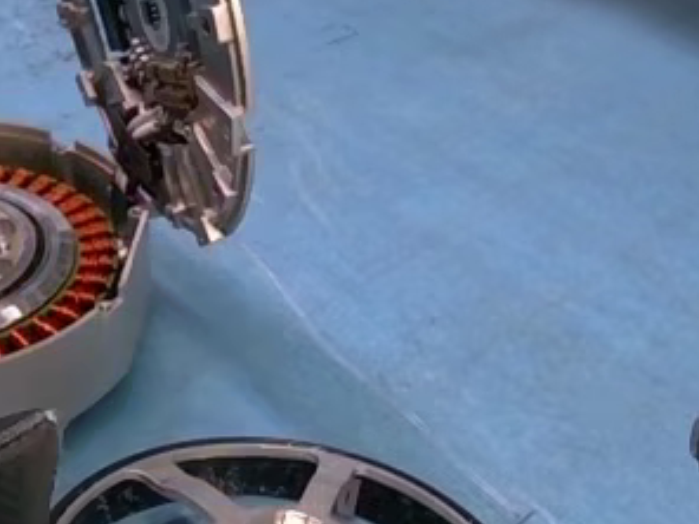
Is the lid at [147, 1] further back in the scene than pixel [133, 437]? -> no
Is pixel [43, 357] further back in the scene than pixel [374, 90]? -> no
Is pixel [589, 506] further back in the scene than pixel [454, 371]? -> no
